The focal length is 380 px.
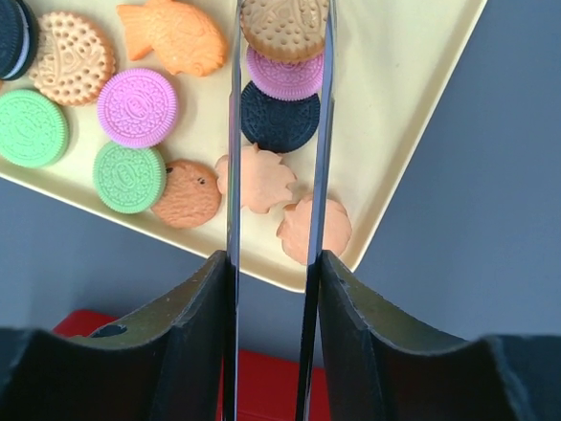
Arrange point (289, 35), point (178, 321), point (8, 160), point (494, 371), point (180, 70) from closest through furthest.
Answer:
point (494, 371)
point (178, 321)
point (289, 35)
point (180, 70)
point (8, 160)

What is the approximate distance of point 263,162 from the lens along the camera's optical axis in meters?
0.20

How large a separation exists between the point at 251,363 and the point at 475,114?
20.0cm

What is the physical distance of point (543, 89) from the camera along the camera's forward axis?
0.691ft

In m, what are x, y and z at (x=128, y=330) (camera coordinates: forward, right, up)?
(0.073, -0.029, -0.023)

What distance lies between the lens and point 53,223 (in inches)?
9.33

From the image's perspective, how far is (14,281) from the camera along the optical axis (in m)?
0.25

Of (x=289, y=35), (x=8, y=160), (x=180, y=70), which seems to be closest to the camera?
(x=289, y=35)

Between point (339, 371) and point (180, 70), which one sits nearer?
point (339, 371)

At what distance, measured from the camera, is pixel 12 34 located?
18.8 centimetres

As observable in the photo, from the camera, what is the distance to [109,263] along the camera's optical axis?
0.797 ft

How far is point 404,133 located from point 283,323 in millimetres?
143

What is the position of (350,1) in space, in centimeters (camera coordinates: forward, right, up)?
(20.1, 3.8, 11.4)

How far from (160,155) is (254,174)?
0.06 m

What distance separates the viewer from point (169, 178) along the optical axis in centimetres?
21.9

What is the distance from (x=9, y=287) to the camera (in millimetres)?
248

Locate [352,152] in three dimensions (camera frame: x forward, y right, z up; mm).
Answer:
(221, 43, 34)

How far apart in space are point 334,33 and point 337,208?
3.73 inches

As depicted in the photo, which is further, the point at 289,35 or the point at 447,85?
the point at 447,85

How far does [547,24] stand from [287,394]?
0.25 metres

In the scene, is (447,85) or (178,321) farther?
(447,85)

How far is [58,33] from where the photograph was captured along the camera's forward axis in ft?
0.66

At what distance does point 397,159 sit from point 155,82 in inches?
5.63
